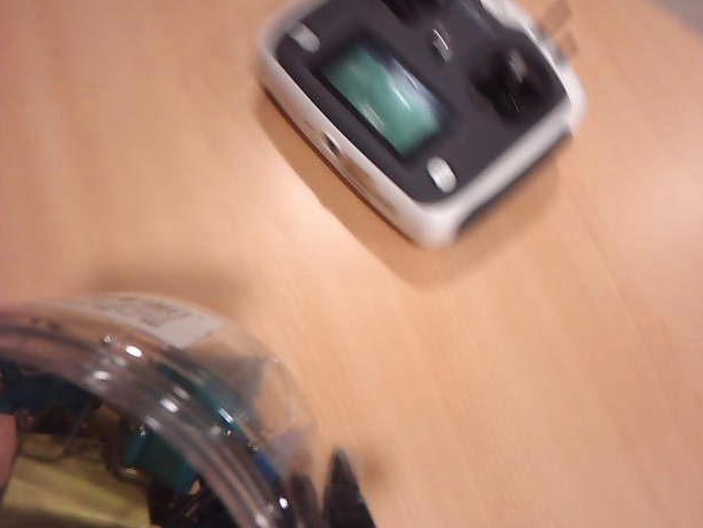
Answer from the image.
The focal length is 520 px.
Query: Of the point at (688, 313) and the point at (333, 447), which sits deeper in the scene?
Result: Of the point at (688, 313) and the point at (333, 447), the one sitting further away is the point at (688, 313).
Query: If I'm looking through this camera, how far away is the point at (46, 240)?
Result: The camera sees the point at (46, 240) at a depth of 29.5 cm.
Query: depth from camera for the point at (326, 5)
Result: The distance between the lens and the point at (326, 5) is 31.3 cm.
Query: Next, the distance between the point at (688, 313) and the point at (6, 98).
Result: A straight line from the point at (688, 313) to the point at (6, 98) would be 44.2 cm long.
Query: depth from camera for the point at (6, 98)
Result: The point at (6, 98) appears at a camera distance of 32.6 cm.
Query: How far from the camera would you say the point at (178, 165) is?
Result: Along the camera's viewing axis, the point at (178, 165) is 32.1 cm out.
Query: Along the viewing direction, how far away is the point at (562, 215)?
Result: The point at (562, 215) lies at roughly 33.9 cm from the camera.
